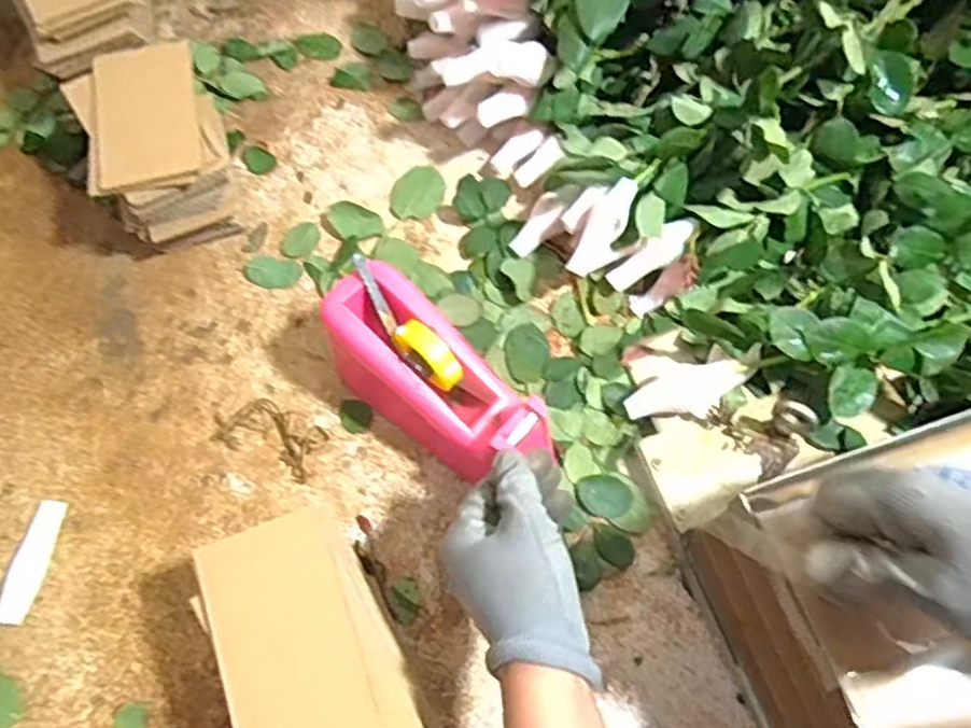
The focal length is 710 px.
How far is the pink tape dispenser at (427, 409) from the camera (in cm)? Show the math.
Opposite edges: (352, 272), (553, 455)
Real size ≈ 20.7 cm
Size in the image = sqrt((553 - 352)^2 + (455 - 272)^2) = 272 px
Depth = focal length * real size / size in the image = 710 * 20.7 / 272 = 54.0 cm
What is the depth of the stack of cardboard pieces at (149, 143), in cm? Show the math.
Opposite edges: (124, 50), (175, 243)
Real size ≈ 17.4 cm
Size in the image = sqrt((175 - 124)^2 + (243 - 50)^2) = 200 px
Depth = focal length * real size / size in the image = 710 * 17.4 / 200 = 61.8 cm
